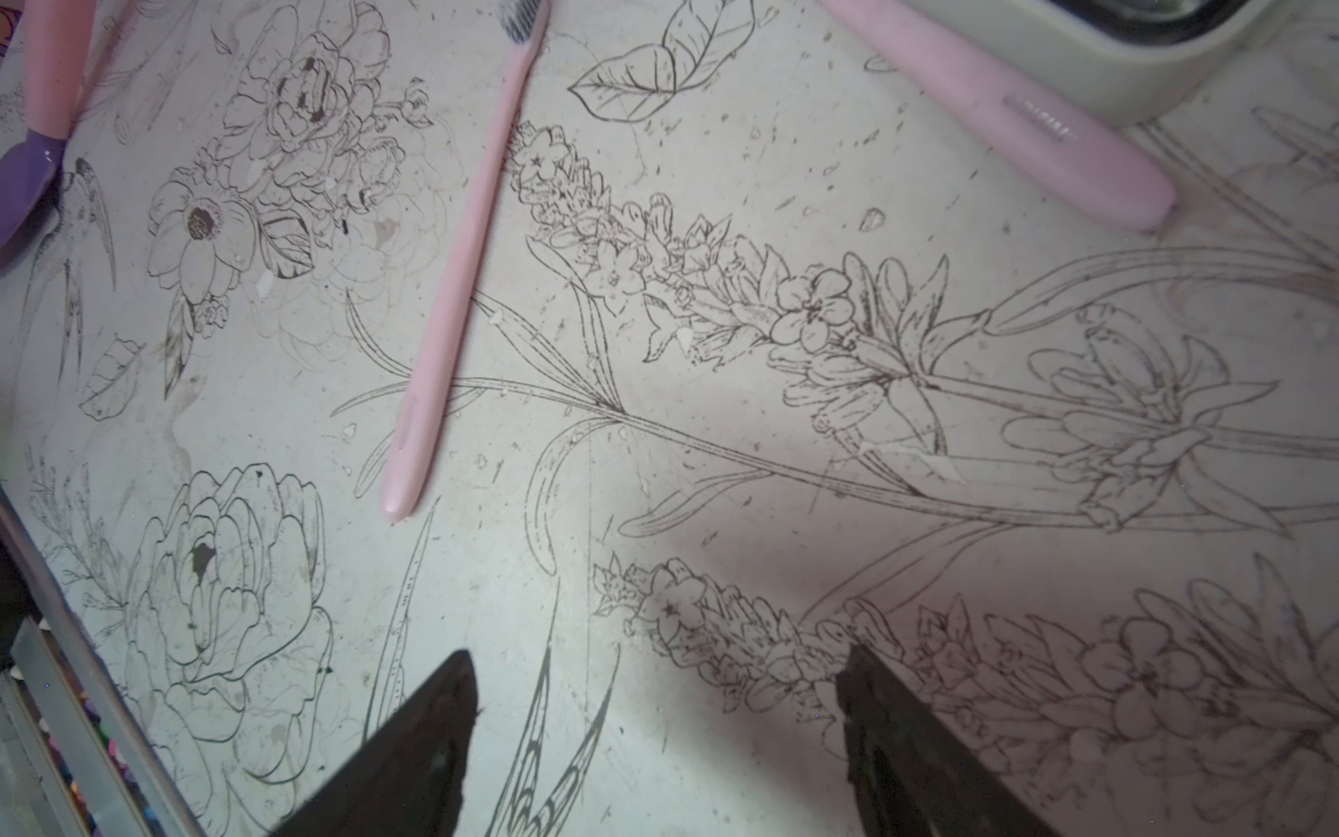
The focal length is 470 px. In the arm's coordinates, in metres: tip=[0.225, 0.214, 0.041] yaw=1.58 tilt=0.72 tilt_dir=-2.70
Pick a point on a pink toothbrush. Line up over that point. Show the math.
Pink toothbrush: at (1090, 167)
Going straight down, the gripper lands at: (703, 635)
Gap right in the image: about 0.095 m
Gap up in the image: about 0.106 m
Image right, in the arm's axes = (cos(yaw), sin(yaw)) = (cos(1.58), sin(1.58)) = (-0.009, 1.000)
Image up, in the arm's axes = (-sin(yaw), cos(yaw)) = (-1.000, -0.009)
Move = gap right * image right + gap up * image up = 0.095 * (-0.009, 1.000) + 0.106 * (-1.000, -0.009) = (-0.107, 0.094) m
Goal = tip + move = (0.225, 0.214) + (-0.107, 0.094) = (0.118, 0.308) m
Distance to move = sqrt((-0.107)^2 + 0.094^2) = 0.142 m
Lined up to begin with (within 0.02 m)? 0.142 >= 0.02, so no
